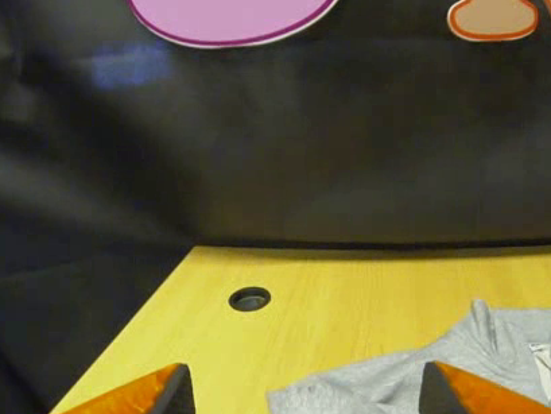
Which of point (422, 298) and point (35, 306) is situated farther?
point (35, 306)

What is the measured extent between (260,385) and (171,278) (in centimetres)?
23.2

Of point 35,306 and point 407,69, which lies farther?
point 35,306

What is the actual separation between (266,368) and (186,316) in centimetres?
13.2

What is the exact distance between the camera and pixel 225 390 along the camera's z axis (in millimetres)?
360

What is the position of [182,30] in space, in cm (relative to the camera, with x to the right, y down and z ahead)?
(-9.0, -18.6, 36.8)

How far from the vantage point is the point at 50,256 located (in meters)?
0.531

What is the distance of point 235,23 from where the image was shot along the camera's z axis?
355mm

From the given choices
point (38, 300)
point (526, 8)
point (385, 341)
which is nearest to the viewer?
point (526, 8)

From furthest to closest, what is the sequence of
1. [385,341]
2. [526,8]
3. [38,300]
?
1. [38,300]
2. [385,341]
3. [526,8]

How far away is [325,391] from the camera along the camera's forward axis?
32.8cm

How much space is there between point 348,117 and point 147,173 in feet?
0.759

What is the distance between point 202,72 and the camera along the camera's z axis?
39.8 cm

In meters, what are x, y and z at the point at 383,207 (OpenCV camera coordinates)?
(0.121, 0.001, 0.473)

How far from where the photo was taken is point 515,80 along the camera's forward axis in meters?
0.357

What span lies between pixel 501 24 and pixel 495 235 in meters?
0.286

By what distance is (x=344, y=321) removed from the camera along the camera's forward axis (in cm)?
43.5

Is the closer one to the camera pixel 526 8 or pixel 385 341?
pixel 526 8

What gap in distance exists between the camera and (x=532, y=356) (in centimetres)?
31.8

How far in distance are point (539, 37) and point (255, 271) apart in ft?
1.464

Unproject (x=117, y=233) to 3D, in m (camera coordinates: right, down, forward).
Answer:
(-0.200, 0.040, 0.520)

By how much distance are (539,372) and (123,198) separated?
0.484 meters

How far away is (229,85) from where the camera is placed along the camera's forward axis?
40.4 cm
